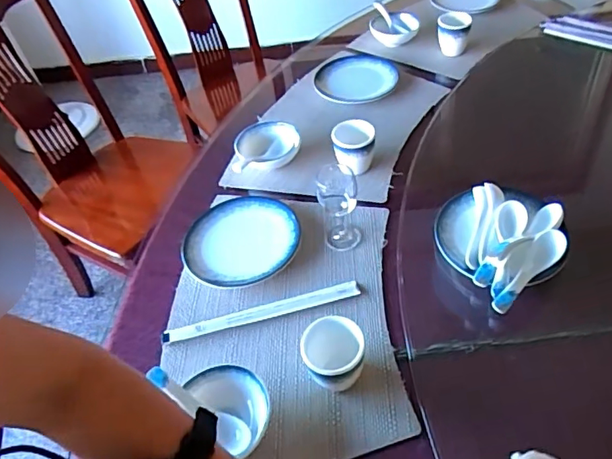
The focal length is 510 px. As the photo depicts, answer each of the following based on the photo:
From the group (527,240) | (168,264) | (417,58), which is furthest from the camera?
(417,58)

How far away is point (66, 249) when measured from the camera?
1.570 meters

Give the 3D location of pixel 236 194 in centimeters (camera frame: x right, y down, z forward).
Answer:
(-11.5, -6.5, 89.6)

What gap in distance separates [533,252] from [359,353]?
0.270 m

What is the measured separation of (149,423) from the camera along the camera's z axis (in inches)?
17.23

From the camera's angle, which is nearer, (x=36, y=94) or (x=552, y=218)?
(x=552, y=218)

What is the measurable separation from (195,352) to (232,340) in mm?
50

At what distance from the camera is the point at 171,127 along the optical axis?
7.971ft

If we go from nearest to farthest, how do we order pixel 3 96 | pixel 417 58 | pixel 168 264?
1. pixel 168 264
2. pixel 417 58
3. pixel 3 96

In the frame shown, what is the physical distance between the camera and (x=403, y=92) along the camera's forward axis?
3.353 ft

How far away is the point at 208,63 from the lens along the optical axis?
1.816m

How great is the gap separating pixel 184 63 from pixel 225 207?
198.7cm

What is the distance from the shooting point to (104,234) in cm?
133.9

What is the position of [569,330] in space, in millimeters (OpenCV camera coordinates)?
(342, 129, 637)

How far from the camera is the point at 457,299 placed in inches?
28.11

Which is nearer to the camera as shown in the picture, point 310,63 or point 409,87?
point 409,87

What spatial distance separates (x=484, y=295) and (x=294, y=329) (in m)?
0.261

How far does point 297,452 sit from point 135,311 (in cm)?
33.4

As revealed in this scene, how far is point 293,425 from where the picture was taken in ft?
2.038

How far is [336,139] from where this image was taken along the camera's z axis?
2.738ft

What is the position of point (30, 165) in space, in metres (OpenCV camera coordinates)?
(-1.172, -0.288, 2.301)

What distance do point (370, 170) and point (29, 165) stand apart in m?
1.929

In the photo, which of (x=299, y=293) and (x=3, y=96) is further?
(x=3, y=96)
